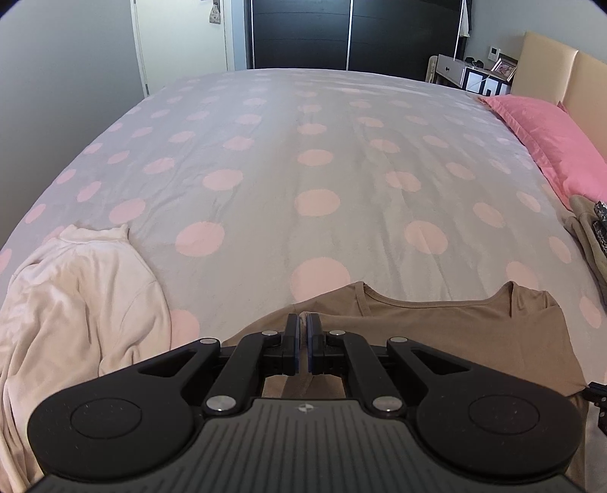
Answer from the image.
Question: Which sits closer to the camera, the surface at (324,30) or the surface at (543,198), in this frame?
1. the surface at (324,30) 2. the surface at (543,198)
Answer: 2.

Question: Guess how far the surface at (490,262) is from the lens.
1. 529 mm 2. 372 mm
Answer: 2.

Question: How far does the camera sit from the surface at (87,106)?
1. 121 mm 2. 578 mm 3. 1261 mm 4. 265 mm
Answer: 3.

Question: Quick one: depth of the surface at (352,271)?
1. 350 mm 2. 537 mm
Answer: 1.

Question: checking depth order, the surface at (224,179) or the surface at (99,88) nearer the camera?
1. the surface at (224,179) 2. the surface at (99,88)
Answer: 1.

